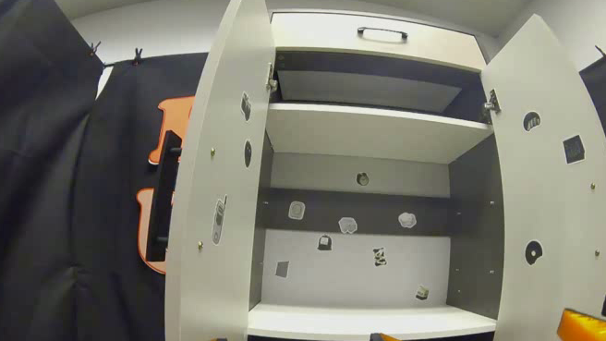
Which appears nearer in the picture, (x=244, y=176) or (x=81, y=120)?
(x=244, y=176)

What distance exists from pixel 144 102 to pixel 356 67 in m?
0.893

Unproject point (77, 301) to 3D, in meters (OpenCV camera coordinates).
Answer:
(-0.795, 0.487, 0.707)

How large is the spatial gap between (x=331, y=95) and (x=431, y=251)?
0.550 m

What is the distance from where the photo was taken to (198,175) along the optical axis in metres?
0.244

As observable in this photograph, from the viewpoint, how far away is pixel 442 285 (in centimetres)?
67.2

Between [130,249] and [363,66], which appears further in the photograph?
[130,249]

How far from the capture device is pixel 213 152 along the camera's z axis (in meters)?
0.280

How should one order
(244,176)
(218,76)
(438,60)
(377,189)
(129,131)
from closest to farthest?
(218,76), (244,176), (438,60), (377,189), (129,131)

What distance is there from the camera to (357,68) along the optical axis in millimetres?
652

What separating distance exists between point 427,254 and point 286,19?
76.4 centimetres

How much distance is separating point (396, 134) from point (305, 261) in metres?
0.417

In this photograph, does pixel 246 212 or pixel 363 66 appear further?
pixel 363 66

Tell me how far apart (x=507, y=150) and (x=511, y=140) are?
2.4 cm

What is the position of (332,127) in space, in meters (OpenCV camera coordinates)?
(0.064, -0.107, 0.644)

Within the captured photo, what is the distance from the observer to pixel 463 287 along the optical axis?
56.1 centimetres

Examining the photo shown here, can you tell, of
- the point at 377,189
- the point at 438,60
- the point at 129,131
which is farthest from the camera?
the point at 129,131

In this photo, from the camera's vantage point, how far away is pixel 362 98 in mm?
787

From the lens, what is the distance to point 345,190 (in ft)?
2.501

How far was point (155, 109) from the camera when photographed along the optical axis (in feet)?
3.500

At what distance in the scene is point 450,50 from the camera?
57.0 centimetres

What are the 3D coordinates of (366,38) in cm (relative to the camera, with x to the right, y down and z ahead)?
(14.1, -34.1, 59.6)

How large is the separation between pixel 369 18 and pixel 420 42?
0.142 metres
